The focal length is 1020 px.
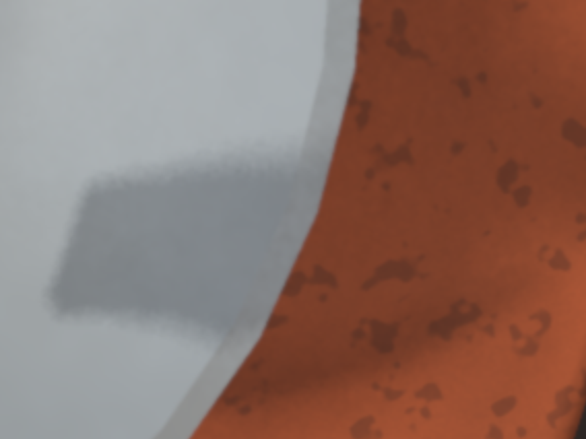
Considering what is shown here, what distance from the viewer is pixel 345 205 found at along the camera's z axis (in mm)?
141

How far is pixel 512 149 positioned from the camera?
0.141m

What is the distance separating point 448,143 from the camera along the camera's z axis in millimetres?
140

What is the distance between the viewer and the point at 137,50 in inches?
4.58

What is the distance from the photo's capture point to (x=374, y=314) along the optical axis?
146 millimetres

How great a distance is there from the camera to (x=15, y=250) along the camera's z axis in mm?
125

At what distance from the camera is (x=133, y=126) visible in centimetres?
11.8

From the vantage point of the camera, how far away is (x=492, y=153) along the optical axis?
0.141 m
